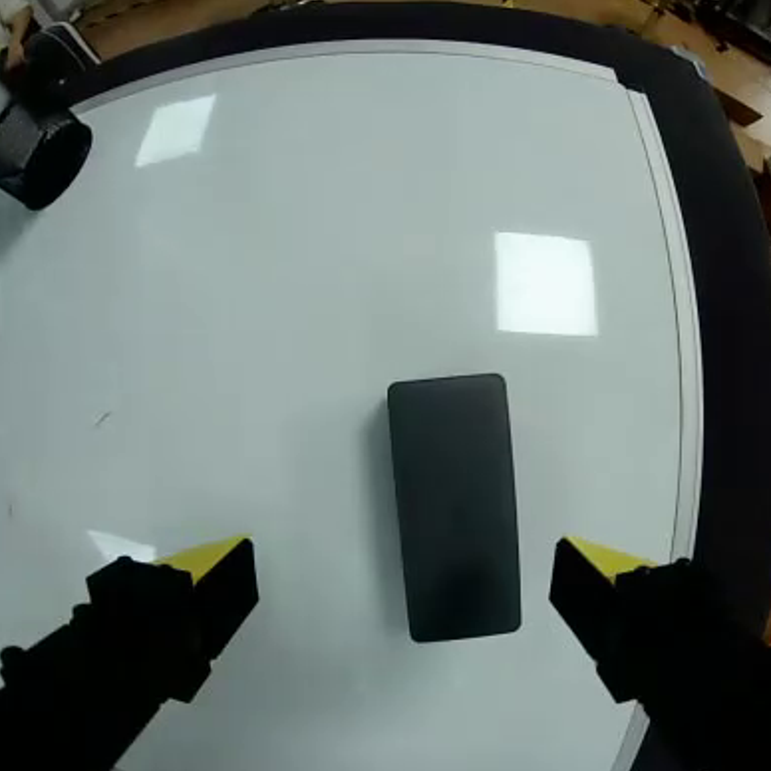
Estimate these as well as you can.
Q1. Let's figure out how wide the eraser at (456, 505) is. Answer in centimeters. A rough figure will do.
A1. 5 centimeters

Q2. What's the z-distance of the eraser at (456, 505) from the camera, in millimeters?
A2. 152 millimeters

